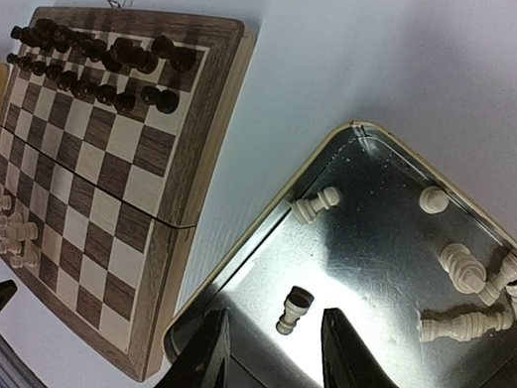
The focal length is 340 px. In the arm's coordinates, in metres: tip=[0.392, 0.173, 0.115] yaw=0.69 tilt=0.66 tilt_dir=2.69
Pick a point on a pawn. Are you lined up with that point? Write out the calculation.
Pawn: at (164, 99)
Going straight down, the gripper lands at: (333, 255)
Error right in the picture ≈ -0.102 m
Error up in the picture ≈ 0.101 m
Picture right, in the arm's axes = (cos(yaw), sin(yaw)) = (cos(0.69), sin(0.69)) = (0.771, 0.637)
Picture up, in the arm's axes = (-sin(yaw), cos(yaw)) = (-0.637, 0.771)
Move = error right * picture right + error up * picture up = -0.102 * (0.771, 0.637) + 0.101 * (-0.637, 0.771) = (-0.143, 0.013) m
New position = tip + move = (0.392, 0.173) + (-0.143, 0.013) = (0.249, 0.186) m
Length of the move = sqrt((-0.143)^2 + 0.013^2) = 0.144 m
Lined up (within 0.02 m)? 0.144 >= 0.02, so no
